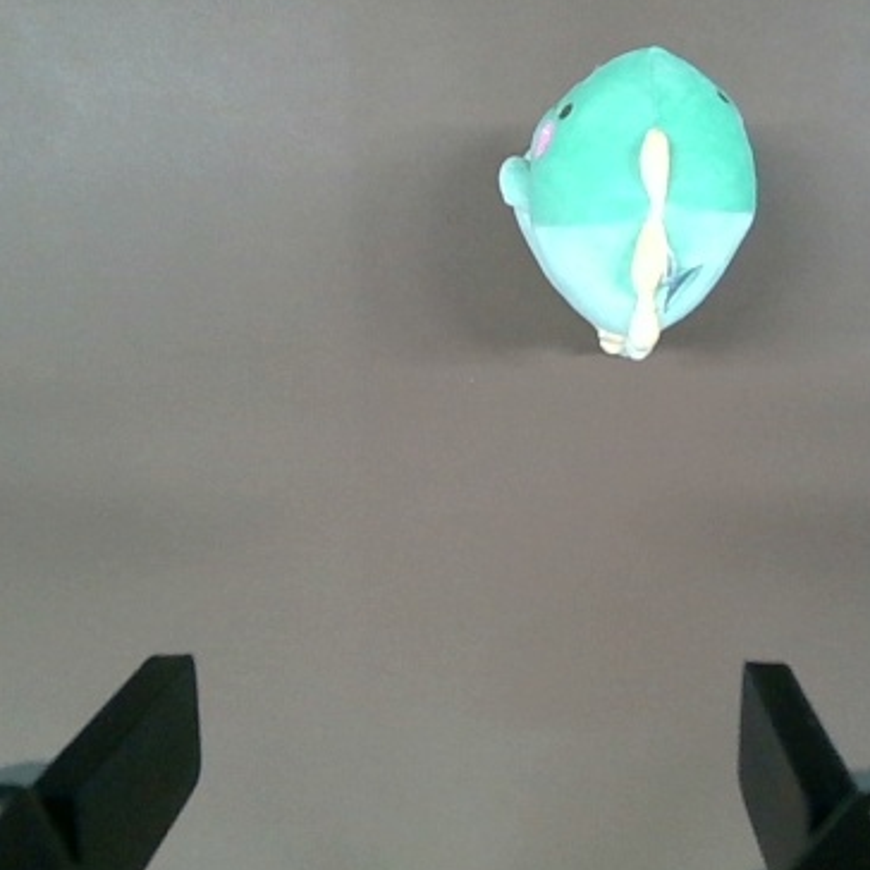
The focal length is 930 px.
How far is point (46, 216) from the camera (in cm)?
57.3
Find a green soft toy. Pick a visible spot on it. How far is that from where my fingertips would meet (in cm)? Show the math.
Where the fingertips would meet: pixel (478, 684), depth ≈ 16.4 cm
Green soft toy: pixel (632, 190), depth ≈ 38.4 cm
Forward = object depth - fingertip depth = 38.4 - 16.4 = 22.0 cm
Right of the fingertips ≈ 4.9 cm
Down from the fingertips ≈ -12.5 cm
Total distance = sqrt(forward^2 + right^2 + down^2) = sqrt(22.0^2 + 4.9^2 + (-12.5)^2) = 25.8 cm
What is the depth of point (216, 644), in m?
0.621
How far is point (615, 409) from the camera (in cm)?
58.6
